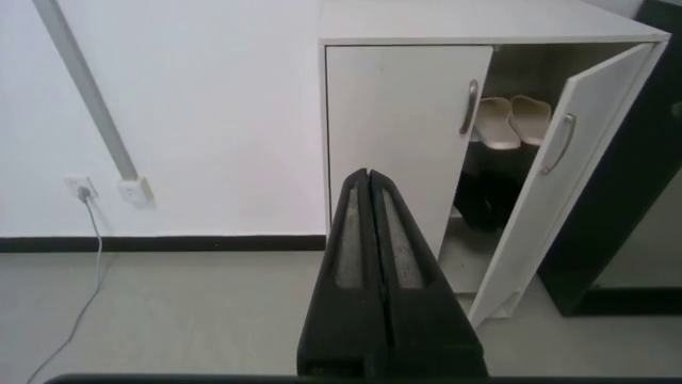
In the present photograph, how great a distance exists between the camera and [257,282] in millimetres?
1055

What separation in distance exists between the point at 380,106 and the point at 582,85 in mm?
257

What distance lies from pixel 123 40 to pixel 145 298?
2.293 ft

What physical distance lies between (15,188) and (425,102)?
1.145 m

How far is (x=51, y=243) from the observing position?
1118 millimetres

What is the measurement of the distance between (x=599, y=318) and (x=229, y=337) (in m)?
1.022

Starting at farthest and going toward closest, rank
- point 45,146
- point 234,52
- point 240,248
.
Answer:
point 240,248 → point 45,146 → point 234,52

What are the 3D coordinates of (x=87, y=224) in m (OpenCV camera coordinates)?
(-0.774, 0.089, 1.070)

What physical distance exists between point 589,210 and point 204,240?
3.515ft

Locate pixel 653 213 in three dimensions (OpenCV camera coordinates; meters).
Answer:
(0.642, 0.037, 0.714)

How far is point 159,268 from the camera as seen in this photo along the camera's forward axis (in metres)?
1.095

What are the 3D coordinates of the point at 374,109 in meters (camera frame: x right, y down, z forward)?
(0.053, -0.132, 0.538)

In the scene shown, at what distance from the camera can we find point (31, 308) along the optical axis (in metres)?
1.010

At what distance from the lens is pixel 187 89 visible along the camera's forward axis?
2.624ft

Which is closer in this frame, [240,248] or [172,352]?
[172,352]

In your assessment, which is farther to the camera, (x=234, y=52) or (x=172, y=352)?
(x=172, y=352)

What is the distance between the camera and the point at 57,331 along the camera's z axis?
3.150 feet

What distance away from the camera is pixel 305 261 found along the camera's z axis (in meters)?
1.104

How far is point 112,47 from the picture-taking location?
74.1 centimetres

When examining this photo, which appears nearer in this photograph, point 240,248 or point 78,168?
point 78,168

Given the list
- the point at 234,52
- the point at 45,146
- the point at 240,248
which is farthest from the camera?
the point at 240,248

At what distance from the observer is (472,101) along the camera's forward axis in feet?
1.724

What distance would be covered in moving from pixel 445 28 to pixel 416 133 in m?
0.159
